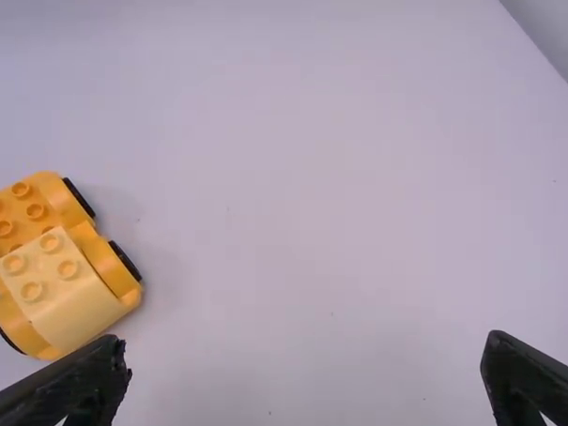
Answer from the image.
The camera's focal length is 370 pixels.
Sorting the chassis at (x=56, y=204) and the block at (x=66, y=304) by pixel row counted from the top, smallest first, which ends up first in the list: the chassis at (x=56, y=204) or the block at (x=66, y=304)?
The chassis
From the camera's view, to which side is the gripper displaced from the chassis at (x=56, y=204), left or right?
Right
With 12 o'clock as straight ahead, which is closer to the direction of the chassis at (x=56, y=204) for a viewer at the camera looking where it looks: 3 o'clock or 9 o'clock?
9 o'clock
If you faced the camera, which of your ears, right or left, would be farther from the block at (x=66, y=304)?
Left
